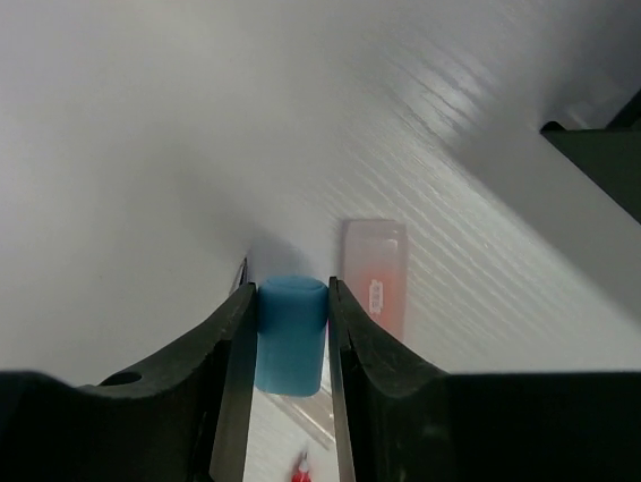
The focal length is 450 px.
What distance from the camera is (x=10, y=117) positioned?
164mm

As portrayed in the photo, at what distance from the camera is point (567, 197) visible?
17.0cm

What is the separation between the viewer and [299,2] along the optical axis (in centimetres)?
15.5

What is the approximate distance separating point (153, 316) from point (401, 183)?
4.46 inches

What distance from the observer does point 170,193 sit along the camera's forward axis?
0.171m

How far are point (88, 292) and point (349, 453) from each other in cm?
14.9

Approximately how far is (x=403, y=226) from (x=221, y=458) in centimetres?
11.3

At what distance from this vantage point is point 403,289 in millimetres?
179

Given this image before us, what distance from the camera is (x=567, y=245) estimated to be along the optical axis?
0.175 m

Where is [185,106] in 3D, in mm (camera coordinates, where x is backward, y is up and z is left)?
(-163, 50, 50)

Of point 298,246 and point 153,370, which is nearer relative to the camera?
point 153,370

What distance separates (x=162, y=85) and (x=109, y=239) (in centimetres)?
6.4

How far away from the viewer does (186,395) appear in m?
0.063

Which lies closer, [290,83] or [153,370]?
[153,370]

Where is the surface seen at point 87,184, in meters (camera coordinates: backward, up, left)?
(-0.170, 0.022, 0.090)

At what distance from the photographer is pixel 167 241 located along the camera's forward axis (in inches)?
6.89

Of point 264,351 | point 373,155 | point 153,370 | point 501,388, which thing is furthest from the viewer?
point 373,155

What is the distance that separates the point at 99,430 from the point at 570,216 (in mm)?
176

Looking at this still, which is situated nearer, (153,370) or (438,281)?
(153,370)

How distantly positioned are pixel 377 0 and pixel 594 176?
0.099m

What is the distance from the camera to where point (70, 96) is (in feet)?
0.534

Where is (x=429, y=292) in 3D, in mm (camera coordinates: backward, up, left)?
(-179, -20, -43)

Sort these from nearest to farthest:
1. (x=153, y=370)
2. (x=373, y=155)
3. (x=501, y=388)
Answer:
(x=501, y=388)
(x=153, y=370)
(x=373, y=155)
